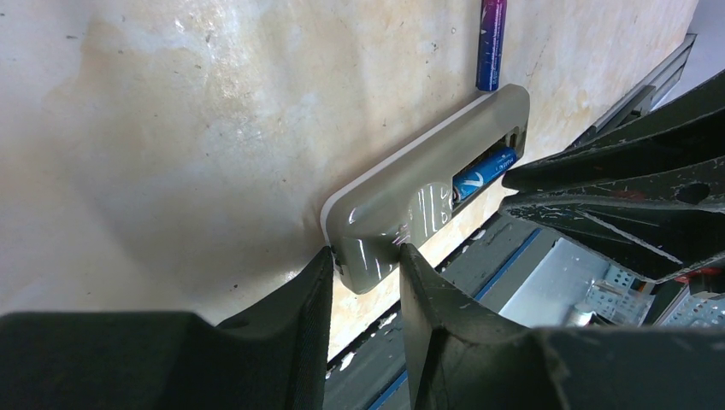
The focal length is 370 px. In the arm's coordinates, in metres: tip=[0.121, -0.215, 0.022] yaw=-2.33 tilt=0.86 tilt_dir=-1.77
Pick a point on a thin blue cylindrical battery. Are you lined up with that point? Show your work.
Thin blue cylindrical battery: at (492, 166)
Spot straight below the gripper: (368, 253)
Gap right in the image ≈ 0.073 m
Gap up in the image ≈ 0.021 m
Image right, in the arm's axes = (cos(yaw), sin(yaw)) = (cos(-2.33), sin(-2.33)) = (-0.688, -0.725)
Image up, in the arm's axes = (-sin(yaw), cos(yaw)) = (0.725, -0.688)
Move = gap right * image right + gap up * image up = 0.073 * (-0.688, -0.725) + 0.021 * (0.725, -0.688) = (-0.035, -0.067) m
Goal = tip + move = (0.121, -0.215) + (-0.035, -0.067) = (0.086, -0.282) m
Distance to move = sqrt((-0.035)^2 + (-0.067)^2) = 0.076 m
Lined up (within 0.02 m)? 0.076 >= 0.02, so no
